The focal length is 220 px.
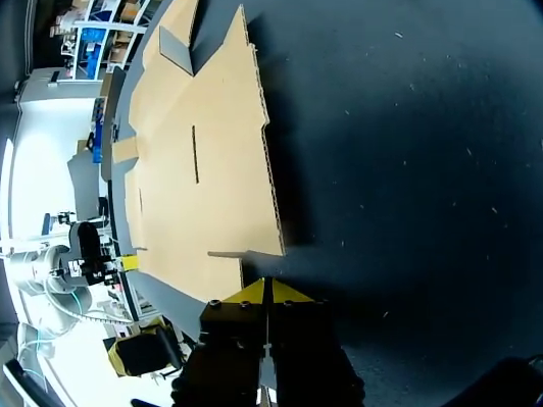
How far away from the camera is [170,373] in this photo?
1.55m

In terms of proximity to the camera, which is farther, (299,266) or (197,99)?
(197,99)

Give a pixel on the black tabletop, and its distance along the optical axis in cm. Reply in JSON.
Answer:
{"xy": [431, 144], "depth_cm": 5.0}

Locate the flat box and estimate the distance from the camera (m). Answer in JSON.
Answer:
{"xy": [197, 164], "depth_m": 0.139}

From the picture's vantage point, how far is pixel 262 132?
94 millimetres

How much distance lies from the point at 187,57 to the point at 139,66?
378 mm

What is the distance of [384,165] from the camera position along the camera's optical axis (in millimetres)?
62

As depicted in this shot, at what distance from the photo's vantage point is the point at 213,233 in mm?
128

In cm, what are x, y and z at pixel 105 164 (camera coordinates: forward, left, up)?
(139.1, 138.8, 32.9)

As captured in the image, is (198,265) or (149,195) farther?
(149,195)

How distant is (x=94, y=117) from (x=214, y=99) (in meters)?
3.56

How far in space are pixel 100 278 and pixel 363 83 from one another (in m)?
0.43

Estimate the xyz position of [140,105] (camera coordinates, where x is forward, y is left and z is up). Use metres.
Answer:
(0.281, 0.216, 0.162)

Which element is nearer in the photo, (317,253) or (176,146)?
(317,253)

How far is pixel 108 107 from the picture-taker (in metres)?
1.44

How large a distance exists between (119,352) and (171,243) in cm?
255.7

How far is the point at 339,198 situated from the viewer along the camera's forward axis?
0.07 metres

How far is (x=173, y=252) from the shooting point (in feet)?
0.61

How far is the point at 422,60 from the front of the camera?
4.6 centimetres
